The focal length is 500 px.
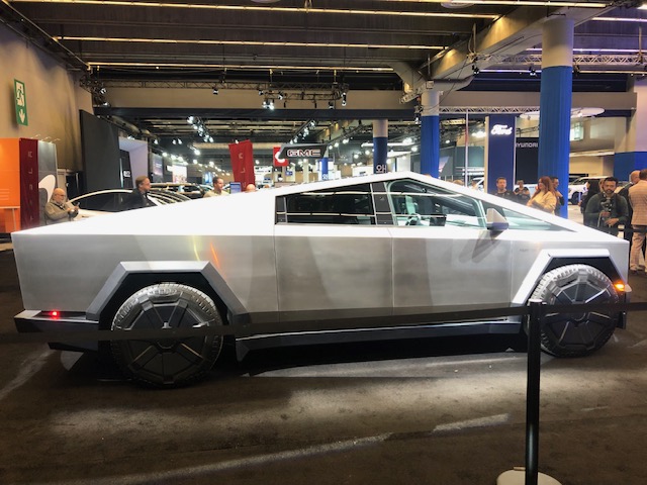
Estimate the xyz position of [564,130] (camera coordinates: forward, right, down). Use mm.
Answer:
(10172, 4918, -2279)

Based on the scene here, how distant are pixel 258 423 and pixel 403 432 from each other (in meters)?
0.88

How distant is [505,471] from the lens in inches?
98.9

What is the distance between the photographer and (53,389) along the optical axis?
3.60 m

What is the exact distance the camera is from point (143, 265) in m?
3.36

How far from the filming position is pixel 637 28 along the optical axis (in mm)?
14758

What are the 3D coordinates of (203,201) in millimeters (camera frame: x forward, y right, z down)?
(3656, -878, -300)

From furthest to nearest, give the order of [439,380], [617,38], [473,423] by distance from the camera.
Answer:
1. [617,38]
2. [439,380]
3. [473,423]

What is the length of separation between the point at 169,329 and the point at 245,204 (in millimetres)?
1480

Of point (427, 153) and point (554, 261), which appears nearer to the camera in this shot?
point (554, 261)

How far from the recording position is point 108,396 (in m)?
3.45

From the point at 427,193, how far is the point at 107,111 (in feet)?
61.6

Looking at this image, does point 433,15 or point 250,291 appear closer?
point 250,291

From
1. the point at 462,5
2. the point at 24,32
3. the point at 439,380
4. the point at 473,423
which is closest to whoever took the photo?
the point at 473,423

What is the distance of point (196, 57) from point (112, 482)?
1560cm

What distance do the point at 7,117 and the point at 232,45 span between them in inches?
263

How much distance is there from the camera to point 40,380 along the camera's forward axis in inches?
149

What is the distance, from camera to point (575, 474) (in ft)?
8.21

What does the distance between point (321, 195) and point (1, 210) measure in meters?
10.6

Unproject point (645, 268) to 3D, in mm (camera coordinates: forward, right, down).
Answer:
(7438, 4803, 385)

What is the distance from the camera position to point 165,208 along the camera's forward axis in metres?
3.56

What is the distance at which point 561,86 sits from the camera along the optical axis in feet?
32.9
